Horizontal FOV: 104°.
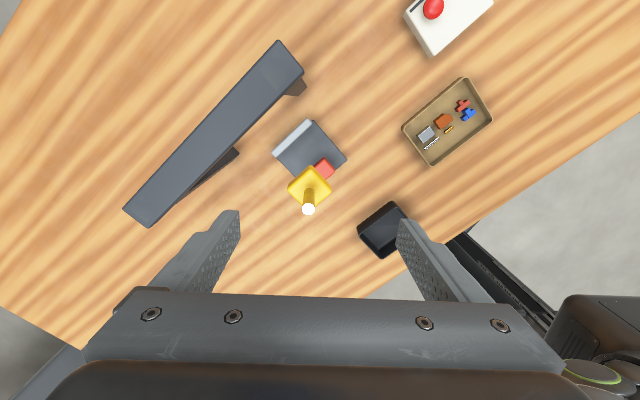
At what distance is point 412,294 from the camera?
185.8 cm

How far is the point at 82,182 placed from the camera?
600mm

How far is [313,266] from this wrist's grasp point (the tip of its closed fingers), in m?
0.564

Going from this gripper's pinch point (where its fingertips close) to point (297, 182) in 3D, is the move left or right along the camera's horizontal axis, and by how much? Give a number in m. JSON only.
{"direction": "left", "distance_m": 0.032}

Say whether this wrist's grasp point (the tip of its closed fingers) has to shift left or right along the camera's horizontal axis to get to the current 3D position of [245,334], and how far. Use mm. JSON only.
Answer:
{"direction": "left", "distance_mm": 18}

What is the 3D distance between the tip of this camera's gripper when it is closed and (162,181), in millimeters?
205

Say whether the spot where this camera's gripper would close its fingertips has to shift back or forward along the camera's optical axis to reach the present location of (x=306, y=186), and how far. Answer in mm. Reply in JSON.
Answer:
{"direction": "forward", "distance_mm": 205}

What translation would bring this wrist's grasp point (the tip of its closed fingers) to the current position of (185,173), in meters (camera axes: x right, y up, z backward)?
(-0.143, 0.046, -0.107)

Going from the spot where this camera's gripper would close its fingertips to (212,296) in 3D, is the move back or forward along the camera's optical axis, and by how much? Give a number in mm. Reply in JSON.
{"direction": "back", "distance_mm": 91}

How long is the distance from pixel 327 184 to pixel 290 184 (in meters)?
0.055

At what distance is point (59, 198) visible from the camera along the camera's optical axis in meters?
0.614

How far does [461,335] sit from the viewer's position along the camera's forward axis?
65mm

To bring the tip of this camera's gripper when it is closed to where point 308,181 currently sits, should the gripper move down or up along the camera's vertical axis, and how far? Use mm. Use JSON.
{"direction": "up", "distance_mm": 45}

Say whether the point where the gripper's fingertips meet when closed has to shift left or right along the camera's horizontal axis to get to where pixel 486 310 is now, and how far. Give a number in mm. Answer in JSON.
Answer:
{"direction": "right", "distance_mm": 48}

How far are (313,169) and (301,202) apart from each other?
52 millimetres

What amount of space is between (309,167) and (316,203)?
5.4 cm

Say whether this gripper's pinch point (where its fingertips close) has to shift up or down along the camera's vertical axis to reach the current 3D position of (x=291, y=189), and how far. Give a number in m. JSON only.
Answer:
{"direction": "up", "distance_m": 0.033}

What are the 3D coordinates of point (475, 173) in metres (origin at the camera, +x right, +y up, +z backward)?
(0.375, 0.064, -0.611)

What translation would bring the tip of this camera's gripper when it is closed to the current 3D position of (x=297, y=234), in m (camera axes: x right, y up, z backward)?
(-0.059, -0.072, -0.501)

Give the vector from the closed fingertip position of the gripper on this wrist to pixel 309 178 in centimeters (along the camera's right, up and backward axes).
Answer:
(-1.5, 4.9, -20.0)
